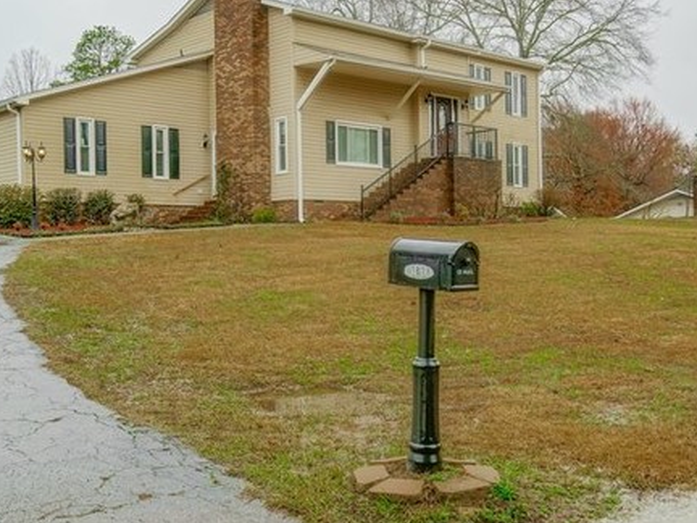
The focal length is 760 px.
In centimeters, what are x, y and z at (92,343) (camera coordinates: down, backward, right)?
(80, -741, -252)

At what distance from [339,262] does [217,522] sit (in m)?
9.14

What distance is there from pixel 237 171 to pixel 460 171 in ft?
21.3

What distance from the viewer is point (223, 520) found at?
362cm

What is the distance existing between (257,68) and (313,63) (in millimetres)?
1735

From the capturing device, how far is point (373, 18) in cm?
3982

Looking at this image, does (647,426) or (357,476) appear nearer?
(357,476)

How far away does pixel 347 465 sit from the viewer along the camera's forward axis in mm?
4300

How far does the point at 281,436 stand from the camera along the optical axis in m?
4.83

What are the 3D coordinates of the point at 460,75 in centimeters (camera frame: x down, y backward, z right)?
(-598, -2439, 358)

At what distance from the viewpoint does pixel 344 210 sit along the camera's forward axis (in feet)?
69.1

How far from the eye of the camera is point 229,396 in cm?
582

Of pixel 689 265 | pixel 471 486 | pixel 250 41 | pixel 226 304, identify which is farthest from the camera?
pixel 250 41

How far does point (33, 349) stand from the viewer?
23.0 feet

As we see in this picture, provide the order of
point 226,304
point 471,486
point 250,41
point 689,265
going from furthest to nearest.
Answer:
point 250,41 > point 689,265 > point 226,304 > point 471,486

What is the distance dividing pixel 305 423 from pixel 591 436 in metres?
1.83

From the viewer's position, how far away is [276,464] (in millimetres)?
4333

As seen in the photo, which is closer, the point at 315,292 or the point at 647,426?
the point at 647,426

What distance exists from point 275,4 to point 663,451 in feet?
58.5

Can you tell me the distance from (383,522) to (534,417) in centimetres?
206

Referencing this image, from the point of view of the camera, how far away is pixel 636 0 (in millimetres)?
34509

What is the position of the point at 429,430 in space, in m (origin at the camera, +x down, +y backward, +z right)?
(0.87, -3.98, 0.42)

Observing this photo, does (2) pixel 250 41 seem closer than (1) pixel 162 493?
No
